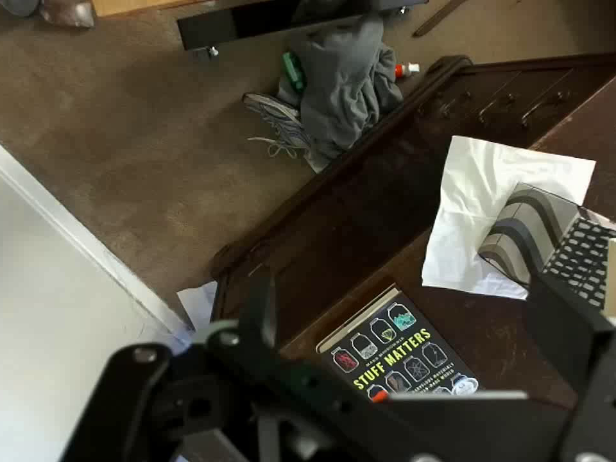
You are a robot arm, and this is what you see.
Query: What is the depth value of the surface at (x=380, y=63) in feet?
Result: 3.9
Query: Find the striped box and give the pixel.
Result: (x=527, y=233)
